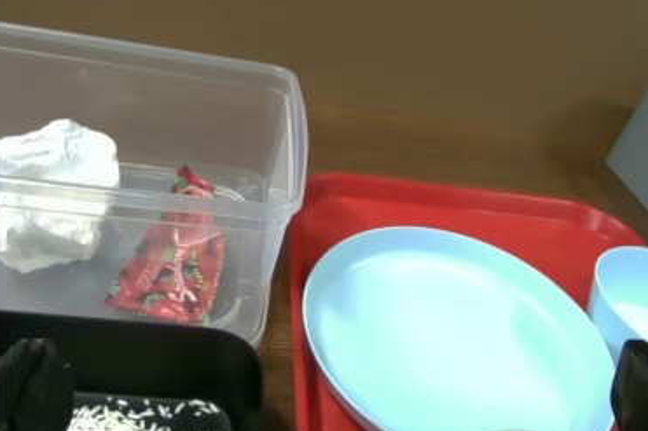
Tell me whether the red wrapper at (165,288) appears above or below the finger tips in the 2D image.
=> Above.
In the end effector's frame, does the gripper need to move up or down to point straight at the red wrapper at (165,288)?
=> down
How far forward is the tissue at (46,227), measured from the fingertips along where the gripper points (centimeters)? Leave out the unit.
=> 20
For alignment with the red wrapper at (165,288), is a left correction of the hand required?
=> Yes.
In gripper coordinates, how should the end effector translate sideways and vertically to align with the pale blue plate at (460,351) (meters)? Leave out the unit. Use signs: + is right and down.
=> 0.07, 0.18
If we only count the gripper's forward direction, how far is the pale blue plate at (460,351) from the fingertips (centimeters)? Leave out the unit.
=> 19
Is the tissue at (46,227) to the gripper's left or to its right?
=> left
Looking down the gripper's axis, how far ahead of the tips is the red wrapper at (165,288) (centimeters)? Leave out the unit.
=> 19
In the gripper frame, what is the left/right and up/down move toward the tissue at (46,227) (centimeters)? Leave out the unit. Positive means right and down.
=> -17, 10
